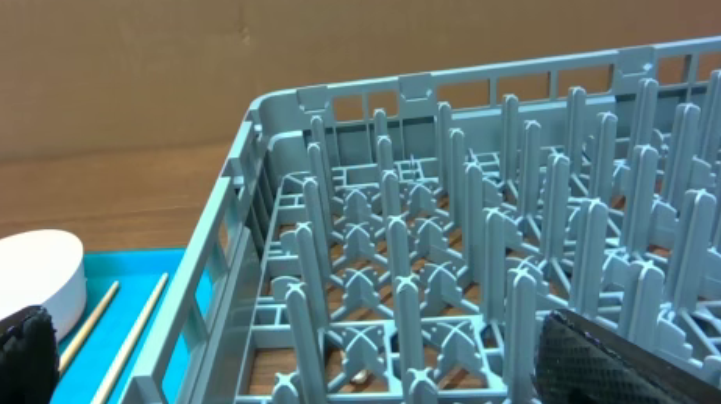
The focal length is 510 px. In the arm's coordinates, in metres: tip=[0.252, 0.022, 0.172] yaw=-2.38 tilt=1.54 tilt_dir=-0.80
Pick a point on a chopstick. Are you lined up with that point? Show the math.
Chopstick: at (91, 322)
Where the gripper would land if it went straight down: below the image
Error right in the image ≈ -0.182 m
Error up in the image ≈ 0.209 m
Image right, in the arm's axes = (cos(yaw), sin(yaw)) = (cos(-2.38), sin(-2.38)) = (-0.724, -0.690)
Image up, in the arm's axes = (-sin(yaw), cos(yaw)) = (0.690, -0.724)
Move = error right × image right + error up × image up = -0.182 × (-0.724, -0.690) + 0.209 × (0.690, -0.724) = (0.276, -0.026) m
Target = tip + move = (0.252, 0.022) + (0.276, -0.026) = (0.528, -0.004) m
Length of the move = √(0.276² + (-0.026)²) = 0.277 m
Lined up (within 0.02 m)? 0.277 ≥ 0.02, so no
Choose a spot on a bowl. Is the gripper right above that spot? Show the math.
Bowl: at (5, 284)
Where the gripper would land if it went straight down: below the image
Error right in the image ≈ -0.239 m
Error up in the image ≈ 0.215 m
Image right, in the arm's axes = (cos(yaw), sin(yaw)) = (cos(-2.38), sin(-2.38)) = (-0.724, -0.690)
Image up, in the arm's axes = (-sin(yaw), cos(yaw)) = (0.690, -0.724)
Move = error right × image right + error up × image up = -0.239 × (-0.724, -0.690) + 0.215 × (0.690, -0.724) = (0.321, 0.009) m
Target = tip + move = (0.252, 0.022) + (0.321, 0.009) = (0.573, 0.031) m
Length of the move = √(0.321² + 0.009²) = 0.321 m
Lined up (within 0.02 m)? 0.321 ≥ 0.02, so no
